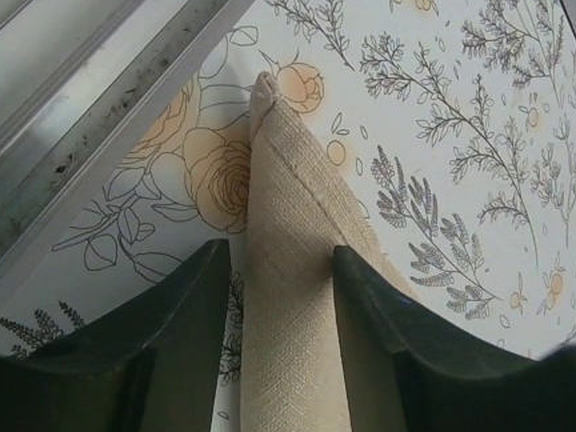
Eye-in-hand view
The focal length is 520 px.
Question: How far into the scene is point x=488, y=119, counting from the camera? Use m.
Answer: 0.228

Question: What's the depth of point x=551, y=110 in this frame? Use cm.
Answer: 26.1

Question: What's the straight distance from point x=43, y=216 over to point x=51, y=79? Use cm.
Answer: 4.0

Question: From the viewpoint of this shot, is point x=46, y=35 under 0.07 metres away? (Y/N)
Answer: N

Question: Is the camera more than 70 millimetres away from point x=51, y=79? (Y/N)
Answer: Y

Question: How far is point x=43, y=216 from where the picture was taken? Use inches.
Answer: 5.4

